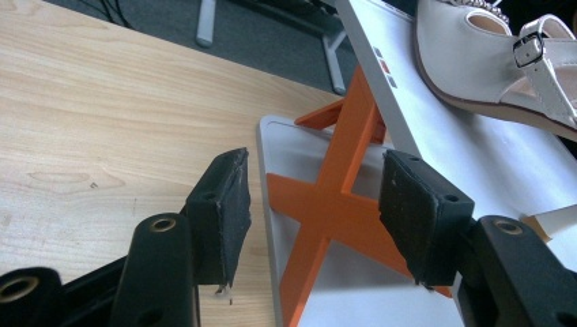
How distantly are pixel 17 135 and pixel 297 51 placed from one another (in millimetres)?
1578

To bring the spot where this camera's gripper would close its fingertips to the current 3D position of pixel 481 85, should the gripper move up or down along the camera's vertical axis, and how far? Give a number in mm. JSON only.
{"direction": "up", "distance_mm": 53}

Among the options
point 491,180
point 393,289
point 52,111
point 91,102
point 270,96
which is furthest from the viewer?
point 270,96

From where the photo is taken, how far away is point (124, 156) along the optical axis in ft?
0.82

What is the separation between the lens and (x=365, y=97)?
0.18 meters

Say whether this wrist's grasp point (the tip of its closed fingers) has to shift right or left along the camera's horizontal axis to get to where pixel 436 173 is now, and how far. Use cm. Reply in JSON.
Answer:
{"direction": "right", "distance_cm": 3.3}

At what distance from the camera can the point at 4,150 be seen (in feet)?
0.70

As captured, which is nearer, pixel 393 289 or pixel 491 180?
pixel 491 180

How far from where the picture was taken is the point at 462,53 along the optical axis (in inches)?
7.11

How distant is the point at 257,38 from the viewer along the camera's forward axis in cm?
153.9

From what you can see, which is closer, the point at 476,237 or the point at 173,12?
the point at 476,237

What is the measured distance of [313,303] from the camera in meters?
0.25

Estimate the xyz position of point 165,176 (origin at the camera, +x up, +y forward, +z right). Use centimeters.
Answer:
(-1.1, 25.9, -10.8)

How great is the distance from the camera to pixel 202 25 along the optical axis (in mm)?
1331

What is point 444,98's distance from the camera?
0.629 ft

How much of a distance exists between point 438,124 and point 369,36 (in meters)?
0.07

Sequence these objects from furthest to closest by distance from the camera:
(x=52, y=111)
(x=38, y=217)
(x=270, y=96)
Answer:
(x=270, y=96), (x=52, y=111), (x=38, y=217)

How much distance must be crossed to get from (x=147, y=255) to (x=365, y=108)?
15.3cm

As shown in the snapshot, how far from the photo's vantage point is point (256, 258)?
257 mm

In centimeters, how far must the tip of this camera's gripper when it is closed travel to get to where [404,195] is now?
3.6

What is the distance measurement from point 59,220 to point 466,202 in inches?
9.69

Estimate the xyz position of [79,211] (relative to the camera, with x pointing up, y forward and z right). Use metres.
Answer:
(-0.035, 0.214, -0.153)

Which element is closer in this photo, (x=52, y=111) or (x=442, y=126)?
(x=442, y=126)

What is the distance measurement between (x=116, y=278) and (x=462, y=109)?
0.22 meters

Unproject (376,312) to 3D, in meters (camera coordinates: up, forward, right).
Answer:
(-0.139, 0.275, 0.082)

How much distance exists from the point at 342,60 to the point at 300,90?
150.1 cm

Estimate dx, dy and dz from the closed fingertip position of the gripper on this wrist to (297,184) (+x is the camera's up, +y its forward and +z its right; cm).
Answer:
(-0.9, 12.6, -0.3)
